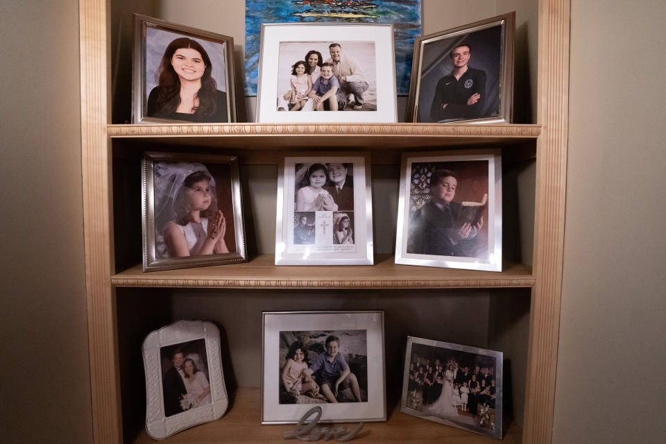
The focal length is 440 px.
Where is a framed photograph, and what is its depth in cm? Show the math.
Pixel: (327, 73)
Edge pixels: (259, 74), (395, 73)
Span in the image = √((395 − 259)² + (74 − 73)²) = 136 px
True span ≈ 35.1 cm
Distance = focal length × true span ÷ span in the image = 440 × 35.1 ÷ 136 = 113.6 cm
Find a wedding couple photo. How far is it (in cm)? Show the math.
Pixel: (454, 385)
Edge pixels: (405, 361), (501, 408)
Span in the image = √((501 − 405)² + (408 − 361)²) = 107 px
True span ≈ 28.8 cm
Distance = focal length × true span ÷ span in the image = 440 × 28.8 ÷ 107 = 118.4 cm
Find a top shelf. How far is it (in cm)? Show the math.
Pixel: (329, 134)
Edge pixels: (110, 134), (537, 134)
Span in the image = 537 − 110 = 427 px
True span ≈ 97.7 cm
Distance = focal length × true span ÷ span in the image = 440 × 97.7 ÷ 427 = 100.7 cm
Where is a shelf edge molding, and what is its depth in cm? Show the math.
Pixel: (322, 283)
Edge pixels: (111, 279), (534, 283)
Span in the image = √((534 − 111)² + (283 − 279)²) = 423 px
True span ≈ 99.1 cm
Distance = focal length × true span ÷ span in the image = 440 × 99.1 ÷ 423 = 103.1 cm
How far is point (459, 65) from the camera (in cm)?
113.4
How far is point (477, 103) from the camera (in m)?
1.104
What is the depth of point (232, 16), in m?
1.287
